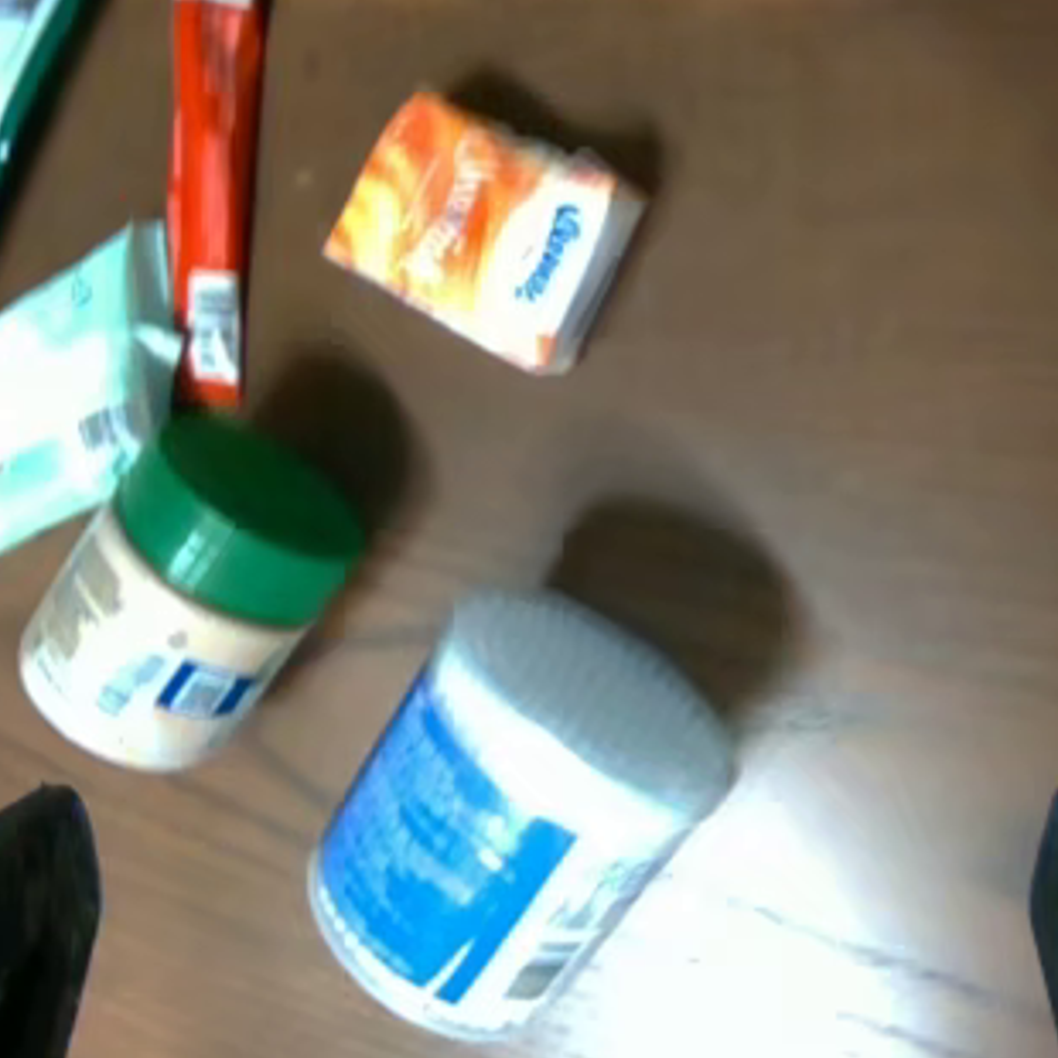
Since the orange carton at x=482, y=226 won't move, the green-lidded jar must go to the right in the image to meet it.
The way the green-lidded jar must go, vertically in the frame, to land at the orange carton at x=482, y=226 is up.
